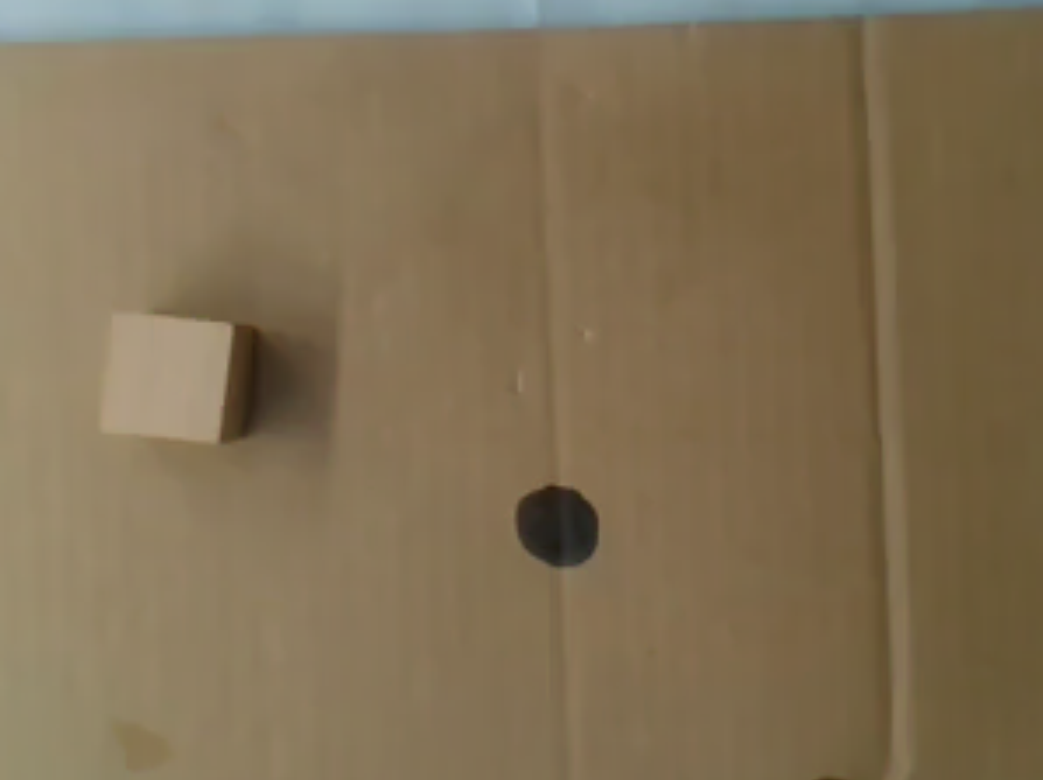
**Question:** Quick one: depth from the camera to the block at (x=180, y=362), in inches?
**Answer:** 15.2 inches

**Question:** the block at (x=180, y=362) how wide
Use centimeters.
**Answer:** 3.4 centimeters

